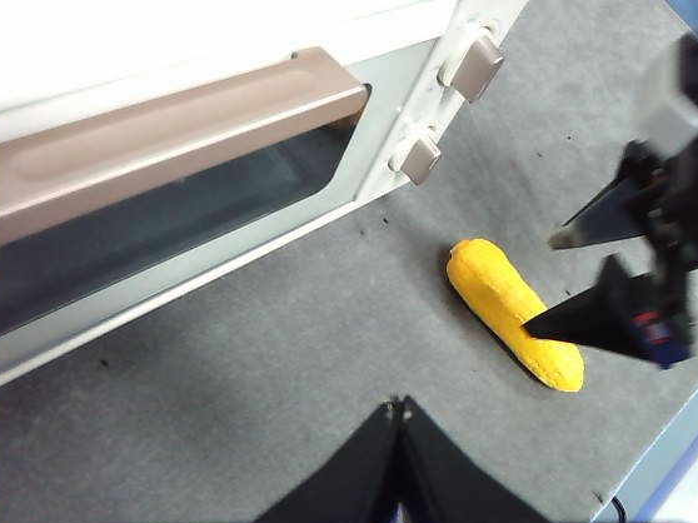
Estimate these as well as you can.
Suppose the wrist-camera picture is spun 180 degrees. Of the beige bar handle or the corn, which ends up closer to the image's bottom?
the beige bar handle

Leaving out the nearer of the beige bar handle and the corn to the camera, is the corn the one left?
yes

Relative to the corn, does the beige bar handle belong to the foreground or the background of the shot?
the foreground

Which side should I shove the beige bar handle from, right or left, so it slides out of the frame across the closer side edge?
right

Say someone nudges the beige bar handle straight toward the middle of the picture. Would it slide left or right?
right

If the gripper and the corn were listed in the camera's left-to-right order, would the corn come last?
yes

